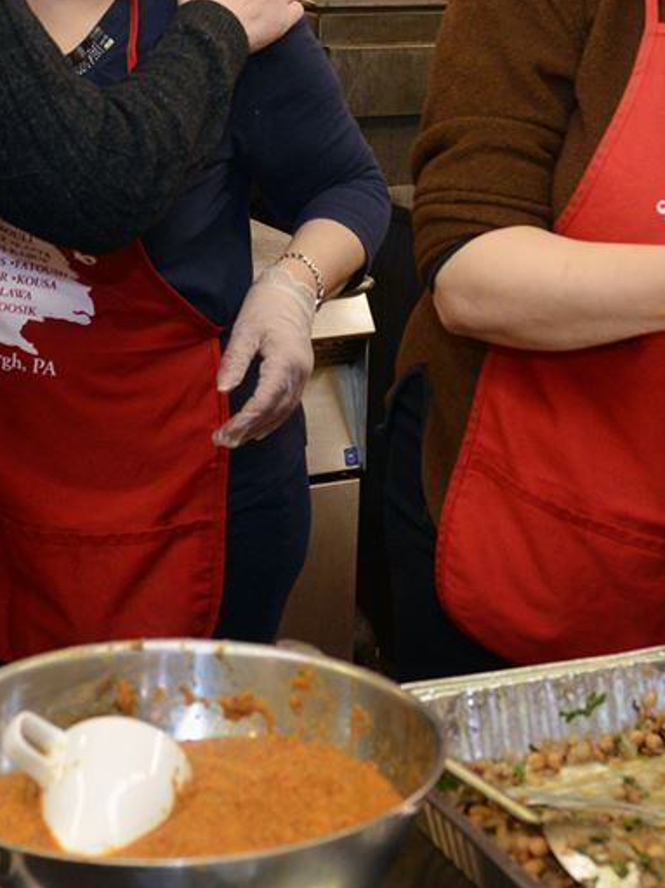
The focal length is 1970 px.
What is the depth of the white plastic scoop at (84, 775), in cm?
109.9
